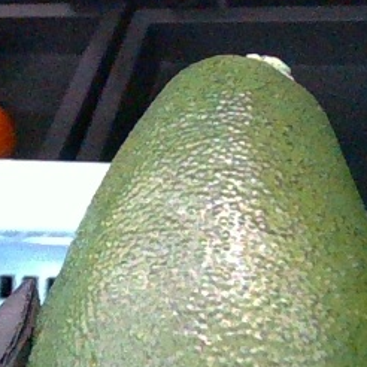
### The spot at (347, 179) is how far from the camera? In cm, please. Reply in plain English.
Seen from the camera, the spot at (347, 179) lies at a depth of 9 centimetres.

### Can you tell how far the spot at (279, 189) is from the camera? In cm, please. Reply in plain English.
The camera sees the spot at (279, 189) at a depth of 8 centimetres.

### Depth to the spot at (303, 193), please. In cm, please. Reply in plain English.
The spot at (303, 193) appears at a camera distance of 8 centimetres.

